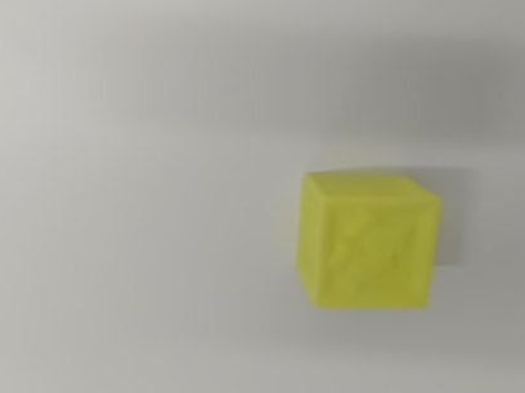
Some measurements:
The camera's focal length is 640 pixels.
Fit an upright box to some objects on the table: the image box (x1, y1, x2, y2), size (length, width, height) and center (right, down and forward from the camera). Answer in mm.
1. yellow cube: [297, 172, 440, 308], [58, 57, 52], [48, 19, 331] mm

